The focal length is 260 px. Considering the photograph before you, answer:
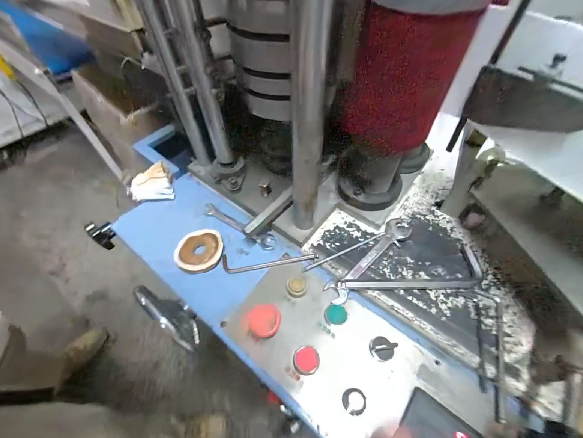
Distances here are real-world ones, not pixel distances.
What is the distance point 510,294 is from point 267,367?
33.8 cm

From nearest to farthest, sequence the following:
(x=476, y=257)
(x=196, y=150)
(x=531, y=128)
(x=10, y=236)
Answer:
(x=531, y=128) → (x=476, y=257) → (x=196, y=150) → (x=10, y=236)

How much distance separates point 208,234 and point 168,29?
26.8cm

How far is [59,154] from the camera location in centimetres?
178.7

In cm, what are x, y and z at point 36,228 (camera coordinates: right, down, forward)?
(-150.8, 5.9, 152.0)

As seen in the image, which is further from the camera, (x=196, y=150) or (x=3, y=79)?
(x=3, y=79)

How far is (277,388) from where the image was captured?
0.297 meters

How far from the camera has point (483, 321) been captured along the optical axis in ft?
1.083

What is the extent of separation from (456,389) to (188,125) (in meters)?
0.517

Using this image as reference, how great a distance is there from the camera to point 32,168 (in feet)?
5.695

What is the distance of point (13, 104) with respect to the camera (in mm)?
1638

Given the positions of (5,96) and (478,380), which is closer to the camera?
(478,380)

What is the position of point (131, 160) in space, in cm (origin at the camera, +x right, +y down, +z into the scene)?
(-79.1, -28.7, 126.9)

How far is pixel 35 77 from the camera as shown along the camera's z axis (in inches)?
42.87

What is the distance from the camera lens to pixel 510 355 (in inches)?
12.05

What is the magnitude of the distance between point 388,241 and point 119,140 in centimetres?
128.5

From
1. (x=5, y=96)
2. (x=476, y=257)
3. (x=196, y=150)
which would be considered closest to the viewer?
(x=476, y=257)

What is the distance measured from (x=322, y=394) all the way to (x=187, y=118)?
42.9 cm

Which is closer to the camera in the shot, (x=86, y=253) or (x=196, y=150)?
(x=196, y=150)

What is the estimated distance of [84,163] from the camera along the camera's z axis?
71.66 inches

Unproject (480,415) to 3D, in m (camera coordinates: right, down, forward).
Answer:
(0.203, 0.210, 0.275)

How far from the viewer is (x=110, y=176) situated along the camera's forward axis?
6.051ft

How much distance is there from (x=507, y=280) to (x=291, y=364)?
321mm
